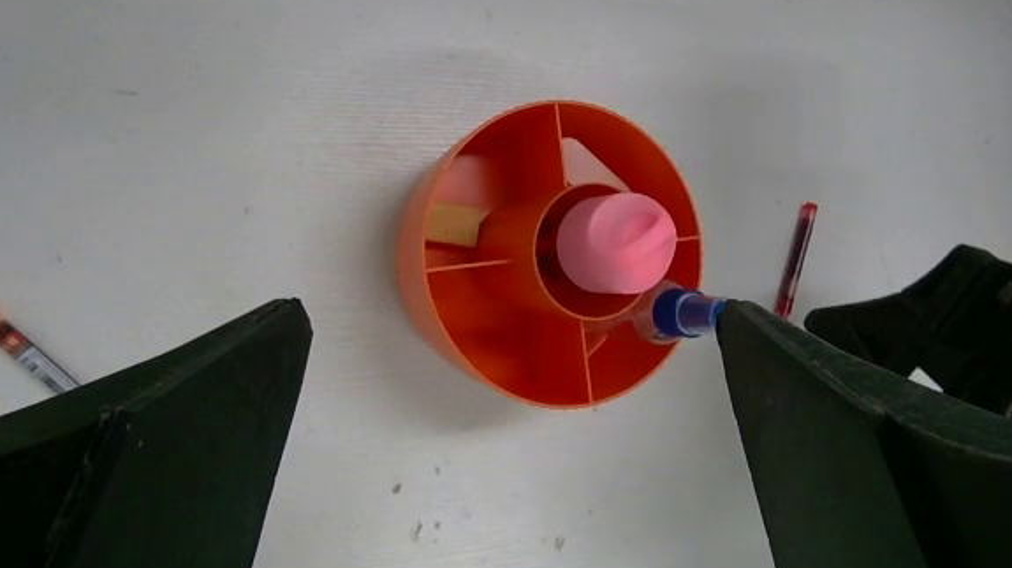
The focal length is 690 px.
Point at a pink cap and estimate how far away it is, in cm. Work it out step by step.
Pixel: (615, 241)
Opposite edges: (557, 243), (674, 243)
Apparent size = 674 - 557 = 117 px
Real size ~ 4.8 cm
Distance from the camera = focal length * real size / apparent size = 690 * 4.8 / 117 = 28.3 cm
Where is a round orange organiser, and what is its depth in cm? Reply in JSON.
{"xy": [490, 298], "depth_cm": 36.9}
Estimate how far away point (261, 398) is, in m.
0.126
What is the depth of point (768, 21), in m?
0.506
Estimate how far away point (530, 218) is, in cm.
30.8
